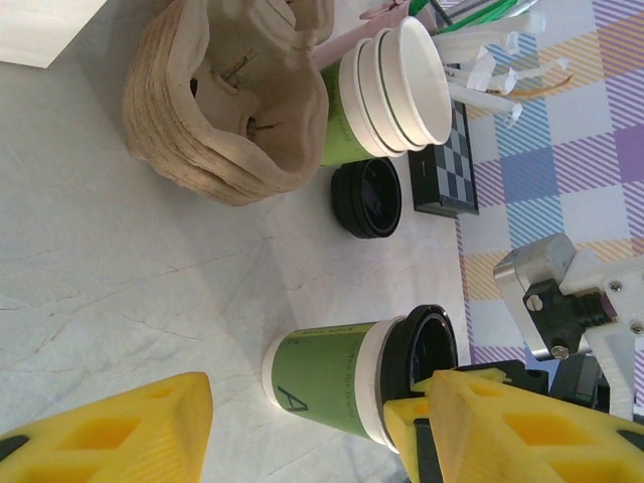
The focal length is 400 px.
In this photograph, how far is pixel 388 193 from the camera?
44.4cm

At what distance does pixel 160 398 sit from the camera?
7.6cm

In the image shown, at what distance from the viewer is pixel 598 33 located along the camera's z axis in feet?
2.145

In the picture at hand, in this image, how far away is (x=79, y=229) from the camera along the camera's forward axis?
8.57 inches

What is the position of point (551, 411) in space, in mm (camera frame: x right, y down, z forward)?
(42, 30, 70)

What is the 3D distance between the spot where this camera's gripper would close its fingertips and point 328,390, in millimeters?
176

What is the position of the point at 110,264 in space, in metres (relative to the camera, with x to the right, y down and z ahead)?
(-0.120, 0.012, 0.228)

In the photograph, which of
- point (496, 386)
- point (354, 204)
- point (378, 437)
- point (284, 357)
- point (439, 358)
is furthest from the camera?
point (354, 204)

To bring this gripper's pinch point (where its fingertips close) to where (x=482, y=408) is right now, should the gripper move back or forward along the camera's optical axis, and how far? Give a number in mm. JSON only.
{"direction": "back", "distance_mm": 22}

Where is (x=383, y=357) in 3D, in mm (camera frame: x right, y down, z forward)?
(41, 69, 238)

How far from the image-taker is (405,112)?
0.827 ft

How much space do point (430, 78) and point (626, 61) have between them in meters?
0.548

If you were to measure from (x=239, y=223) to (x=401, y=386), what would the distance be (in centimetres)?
17.0

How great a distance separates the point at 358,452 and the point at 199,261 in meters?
0.264

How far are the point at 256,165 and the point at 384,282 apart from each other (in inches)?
12.31

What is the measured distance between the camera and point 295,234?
362mm

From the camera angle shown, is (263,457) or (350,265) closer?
(263,457)

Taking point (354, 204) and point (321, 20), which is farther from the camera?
point (354, 204)

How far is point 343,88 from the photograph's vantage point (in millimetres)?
266

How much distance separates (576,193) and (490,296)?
0.230 metres

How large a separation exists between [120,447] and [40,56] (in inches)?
8.58

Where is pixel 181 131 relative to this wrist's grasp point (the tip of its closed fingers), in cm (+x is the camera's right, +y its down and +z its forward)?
(-6.2, -8.6, 8.8)

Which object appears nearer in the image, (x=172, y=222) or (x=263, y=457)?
(x=172, y=222)

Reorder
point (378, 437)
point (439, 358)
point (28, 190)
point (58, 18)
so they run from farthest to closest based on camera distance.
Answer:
point (439, 358) → point (378, 437) → point (28, 190) → point (58, 18)

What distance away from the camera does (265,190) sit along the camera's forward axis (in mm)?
225

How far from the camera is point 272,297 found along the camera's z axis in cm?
32.9

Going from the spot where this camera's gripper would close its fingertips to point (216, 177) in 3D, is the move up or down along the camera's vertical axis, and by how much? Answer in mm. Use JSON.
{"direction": "up", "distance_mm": 70}
